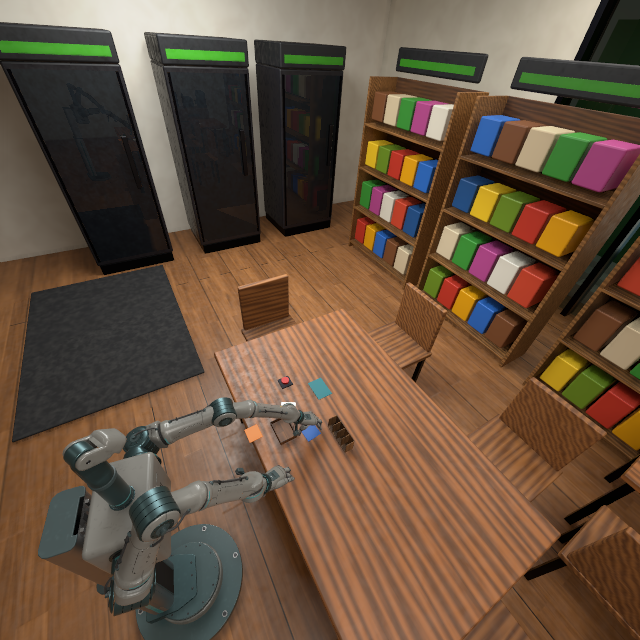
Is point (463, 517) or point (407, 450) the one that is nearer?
point (463, 517)

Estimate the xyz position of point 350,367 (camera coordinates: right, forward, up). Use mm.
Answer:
(191, 1968, -298)

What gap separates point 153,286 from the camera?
3.635 metres

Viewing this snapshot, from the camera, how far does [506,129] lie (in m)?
2.404

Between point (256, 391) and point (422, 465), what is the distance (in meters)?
0.951

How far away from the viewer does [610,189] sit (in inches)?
82.43

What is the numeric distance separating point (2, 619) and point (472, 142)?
4349 millimetres

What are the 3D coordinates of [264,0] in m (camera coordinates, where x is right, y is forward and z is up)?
(-0.645, 3.652, 3.713)

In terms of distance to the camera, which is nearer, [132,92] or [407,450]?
[407,450]

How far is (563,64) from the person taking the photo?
2.188 m

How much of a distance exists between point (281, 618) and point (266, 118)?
4.839m

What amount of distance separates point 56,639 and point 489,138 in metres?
4.146

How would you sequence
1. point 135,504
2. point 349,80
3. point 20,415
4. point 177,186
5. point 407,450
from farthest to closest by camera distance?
1. point 349,80
2. point 177,186
3. point 20,415
4. point 407,450
5. point 135,504

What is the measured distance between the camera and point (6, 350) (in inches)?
112.26

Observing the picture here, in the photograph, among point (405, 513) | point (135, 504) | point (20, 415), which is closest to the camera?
point (135, 504)

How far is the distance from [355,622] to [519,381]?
2.549 metres

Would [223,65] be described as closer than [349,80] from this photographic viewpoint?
Yes

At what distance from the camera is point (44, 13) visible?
2925 millimetres

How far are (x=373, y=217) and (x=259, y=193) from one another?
2050mm

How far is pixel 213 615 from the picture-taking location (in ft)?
5.246

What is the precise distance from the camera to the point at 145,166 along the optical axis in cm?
333.2

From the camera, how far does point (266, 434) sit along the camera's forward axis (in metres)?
1.607

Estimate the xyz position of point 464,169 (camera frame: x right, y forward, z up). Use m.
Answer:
(1.314, 2.858, 1.368)
